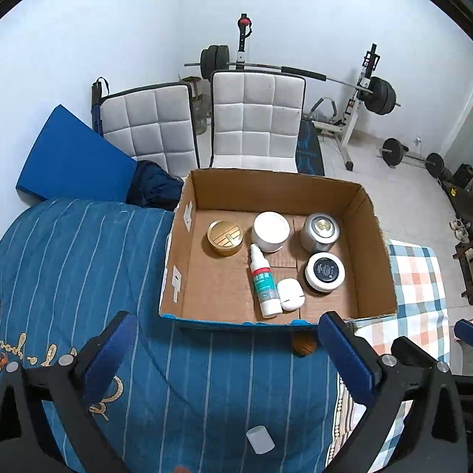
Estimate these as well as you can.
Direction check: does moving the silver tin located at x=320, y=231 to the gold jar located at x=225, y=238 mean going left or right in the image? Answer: left
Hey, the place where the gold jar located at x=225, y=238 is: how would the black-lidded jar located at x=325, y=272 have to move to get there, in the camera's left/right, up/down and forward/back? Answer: left by 17.0 cm / up by 5.7 cm / forward by 3.0 cm
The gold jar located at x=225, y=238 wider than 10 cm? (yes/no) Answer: no
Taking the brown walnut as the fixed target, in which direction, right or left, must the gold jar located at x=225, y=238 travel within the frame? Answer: right
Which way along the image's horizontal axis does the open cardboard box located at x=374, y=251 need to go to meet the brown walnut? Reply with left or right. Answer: left
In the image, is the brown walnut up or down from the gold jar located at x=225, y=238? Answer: down
